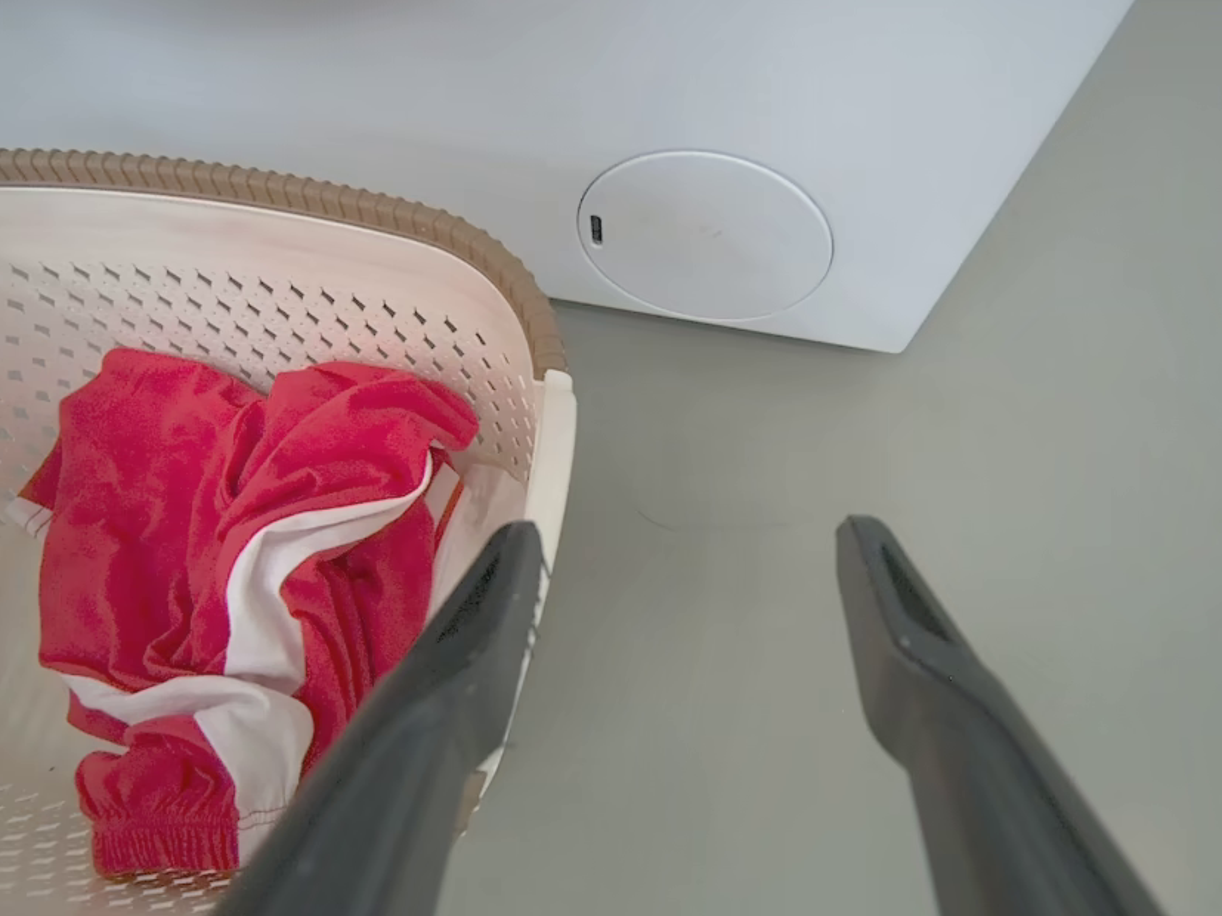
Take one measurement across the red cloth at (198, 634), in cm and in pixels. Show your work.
Actual size ≈ 17.1 cm
Edges: (133, 870), (264, 398)
Size in pixels = √((264 - 133)² + (870 - 398)²) = 490 px
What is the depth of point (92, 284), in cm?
28.5
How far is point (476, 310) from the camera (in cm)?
26.2
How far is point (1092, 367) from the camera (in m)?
0.409
